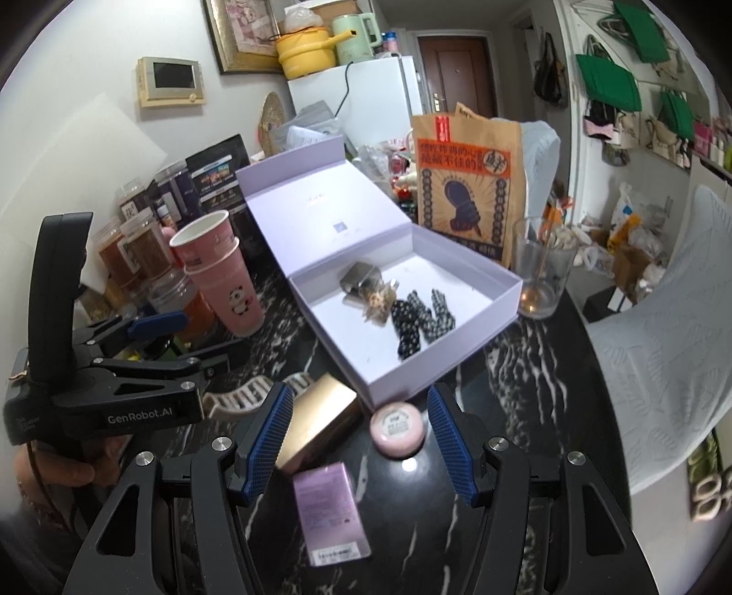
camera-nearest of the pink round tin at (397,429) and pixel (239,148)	pink round tin at (397,429)
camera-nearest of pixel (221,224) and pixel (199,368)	pixel (199,368)
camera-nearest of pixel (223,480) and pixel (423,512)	pixel (223,480)
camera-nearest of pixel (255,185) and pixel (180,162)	pixel (180,162)
